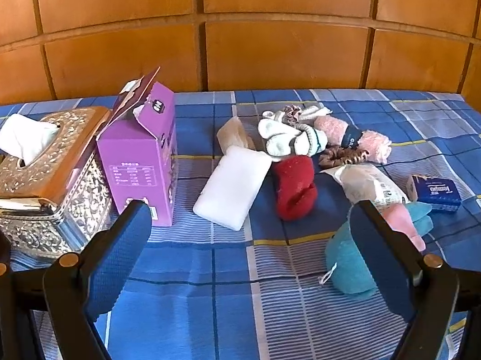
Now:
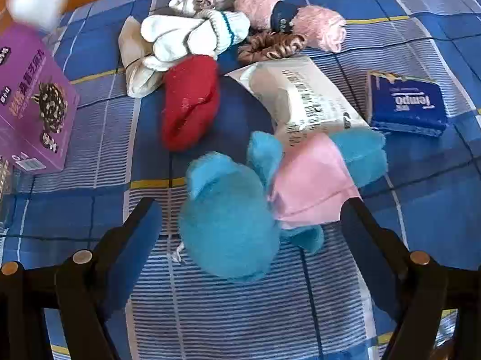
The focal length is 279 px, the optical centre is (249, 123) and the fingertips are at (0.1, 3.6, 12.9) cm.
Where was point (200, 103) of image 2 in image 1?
[308, 187]
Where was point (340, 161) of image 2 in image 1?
[410, 220]
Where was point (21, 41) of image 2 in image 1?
[168, 102]
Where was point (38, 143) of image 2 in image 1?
[166, 194]
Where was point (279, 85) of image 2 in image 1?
[367, 178]
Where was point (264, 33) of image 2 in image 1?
[337, 147]
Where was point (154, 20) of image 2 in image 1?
[268, 123]
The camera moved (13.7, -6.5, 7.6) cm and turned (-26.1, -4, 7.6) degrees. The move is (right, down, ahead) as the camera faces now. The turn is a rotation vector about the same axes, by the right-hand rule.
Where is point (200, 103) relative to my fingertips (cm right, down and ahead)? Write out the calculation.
Same point in image 1: (308, 187)
Lens distortion: small
With the camera's turn undone = (308, 187) rotated by (26.1, 4, -7.6) degrees = (329, 48)
Shift in x = 329 − 200 = 129 px
Pixels from centre = 329 − 249 = 80 px
Depth = (focal length × move right − pixels from centre × move ahead) ÷ shift = (279 × 13.7 − 80 × 7.6) ÷ 129 = (3822.3 − 608) ÷ 129 = 3214.3 ÷ 129 = 24.9 cm
Right of the camera = (x − centre x) × depth ÷ focal length = (200 − 249) × 24.9 ÷ 279 = -4.4 cm
Down from the camera = (y − centre y) × depth ÷ focal length = (103 − 123) × 24.9 ÷ 279 = -1.8 cm
From the fingertips = (right, down, depth) − fingertips = (-4.4, -1.8, 24.9) − (0.1, 3.6, 12.9) = (-4.5, -5.4, 12.0) cm
If I closed now, would that point be between the fingertips? no
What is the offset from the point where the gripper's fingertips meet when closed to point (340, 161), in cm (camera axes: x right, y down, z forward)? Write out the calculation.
Same point in image 1: (410, 220)
Lens distortion: too large to triangulate
Estimated depth ≈ 18.0 cm
Right of the camera ≈ 6.1 cm
Down from the camera ≈ 2.6 cm
From the fingertips = (right, down, depth) − fingertips = (6.1, 2.6, 18.0) − (0.1, 3.6, 12.9) = (6.0, -1.0, 5.1) cm
If I closed now, would that point be between the fingertips? no
